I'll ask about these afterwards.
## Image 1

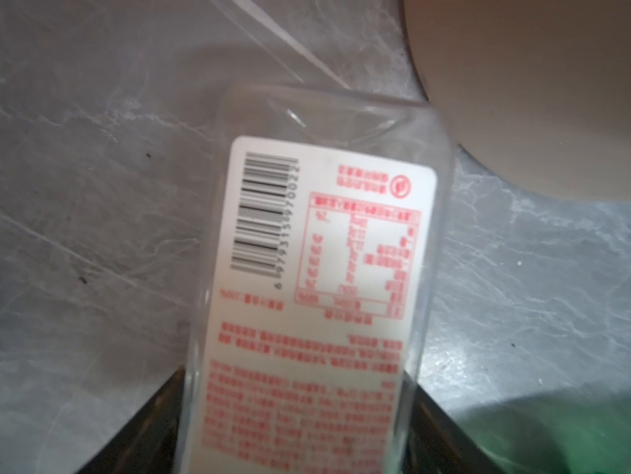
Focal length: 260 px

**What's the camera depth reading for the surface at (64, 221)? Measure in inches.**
3.9

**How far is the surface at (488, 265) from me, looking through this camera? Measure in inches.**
4.9

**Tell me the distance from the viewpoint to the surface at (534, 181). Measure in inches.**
4.9

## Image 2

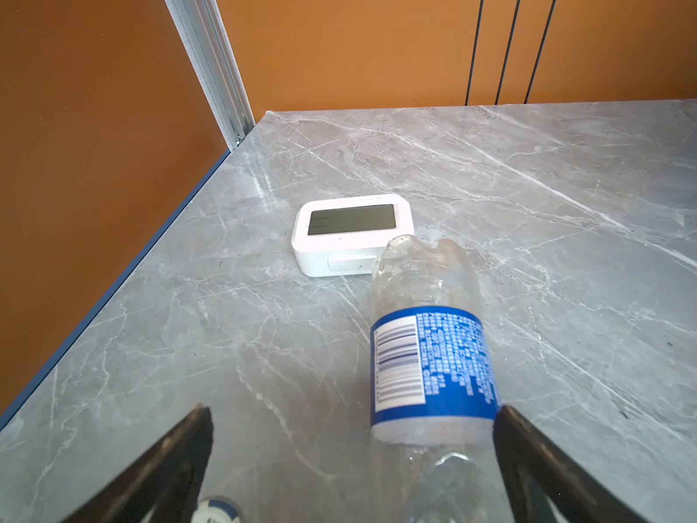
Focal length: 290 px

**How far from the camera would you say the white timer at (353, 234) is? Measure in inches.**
8.2

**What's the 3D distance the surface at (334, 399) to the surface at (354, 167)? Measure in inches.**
8.9

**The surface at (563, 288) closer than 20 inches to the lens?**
yes

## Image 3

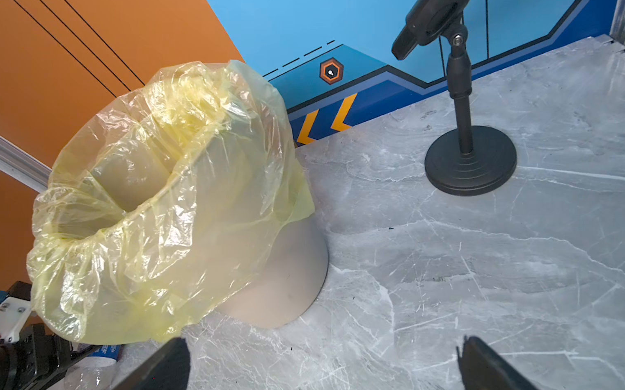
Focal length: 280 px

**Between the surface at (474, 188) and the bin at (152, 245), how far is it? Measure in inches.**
14.0

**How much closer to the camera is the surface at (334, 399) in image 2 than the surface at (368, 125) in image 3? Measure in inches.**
14.8

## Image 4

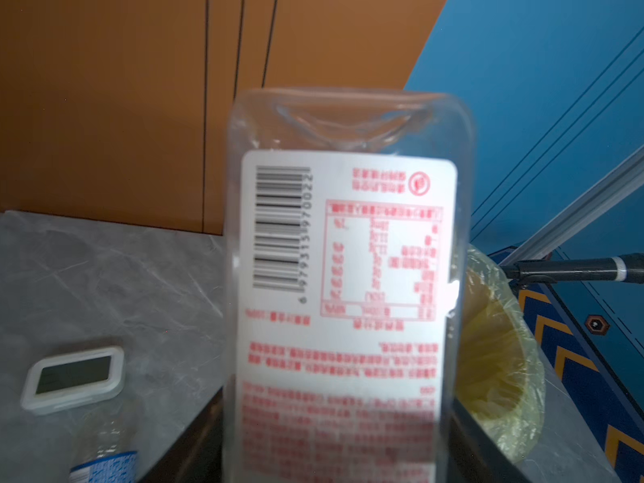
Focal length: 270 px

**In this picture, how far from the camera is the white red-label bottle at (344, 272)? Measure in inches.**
2.5

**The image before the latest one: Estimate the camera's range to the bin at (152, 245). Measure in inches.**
7.4

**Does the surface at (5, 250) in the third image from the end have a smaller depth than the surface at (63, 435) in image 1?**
no

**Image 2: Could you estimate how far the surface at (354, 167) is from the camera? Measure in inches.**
12.5

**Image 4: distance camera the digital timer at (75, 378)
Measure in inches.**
13.3

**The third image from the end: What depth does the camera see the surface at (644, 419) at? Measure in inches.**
5.6

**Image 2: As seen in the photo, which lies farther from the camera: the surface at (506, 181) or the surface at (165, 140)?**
surface at (165, 140)

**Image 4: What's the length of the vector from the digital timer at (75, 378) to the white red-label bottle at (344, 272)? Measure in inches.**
17.0

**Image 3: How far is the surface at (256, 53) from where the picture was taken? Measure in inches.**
19.3

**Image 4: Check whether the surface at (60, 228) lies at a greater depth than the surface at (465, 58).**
yes

